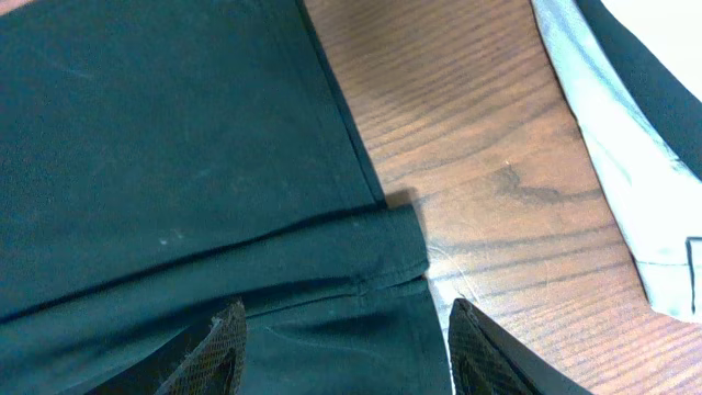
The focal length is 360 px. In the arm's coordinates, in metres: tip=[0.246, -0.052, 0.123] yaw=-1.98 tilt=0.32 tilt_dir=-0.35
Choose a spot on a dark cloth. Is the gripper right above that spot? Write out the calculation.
Dark cloth: at (191, 187)
Spot straight below the gripper: (352, 227)
Offset right in the image ≈ -0.104 m
Offset up in the image ≈ 0.024 m
Image right, in the arm's axes = (cos(yaw), sin(yaw)) = (cos(-1.98), sin(-1.98)) = (-0.398, -0.917)
Image up, in the arm's axes = (-sin(yaw), cos(yaw)) = (0.917, -0.398)
Move = offset right × image right + offset up × image up = -0.104 × (-0.398, -0.917) + 0.024 × (0.917, -0.398) = (0.063, 0.086) m
New position = tip + move = (0.246, -0.052) + (0.063, 0.086) = (0.309, 0.034) m
Distance to move = √(0.063² + 0.086²) = 0.107 m
Lined up (within 0.02 m)? 0.107 ≥ 0.02, so no
